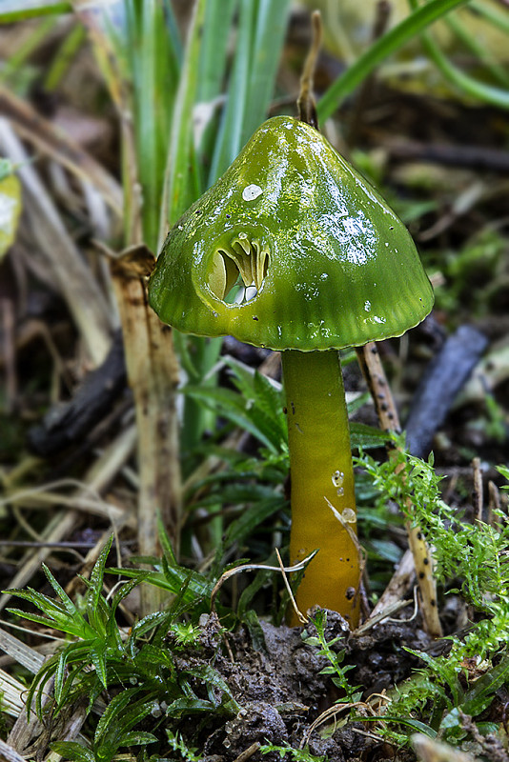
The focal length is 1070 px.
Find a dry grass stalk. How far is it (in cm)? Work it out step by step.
Location: (152, 418)
Edge pixels: (138, 275), (158, 607)
Size in pixels = √((158 - 138)² + (607 - 275)²) = 333 px
True size ≈ 3.6 cm
Distance = focal length × true size / size in pixels = 1070 × 3.6 / 333 = 11.6 cm
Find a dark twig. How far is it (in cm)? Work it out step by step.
Location: (441, 387)
Edge pixels: (409, 451), (473, 328)
Size in pixels = √((473 - 409)² + (451 - 328)²) = 139 px
True size ≈ 1.7 cm
Distance = focal length × true size / size in pixels = 1070 × 1.7 / 139 = 13.1 cm
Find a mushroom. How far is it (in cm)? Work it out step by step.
Location: (297, 310)
Edge pixels: (271, 120), (351, 623)
Size in pixels = √((351 - 271)² + (623 - 120)²) = 509 px
True size ≈ 4.1 cm
Distance = focal length × true size / size in pixels = 1070 × 4.1 / 509 = 8.6 cm
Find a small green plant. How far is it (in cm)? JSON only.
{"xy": [334, 660], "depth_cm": 8.8}
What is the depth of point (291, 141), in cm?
8.6
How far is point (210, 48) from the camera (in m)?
0.134
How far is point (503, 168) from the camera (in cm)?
17.3
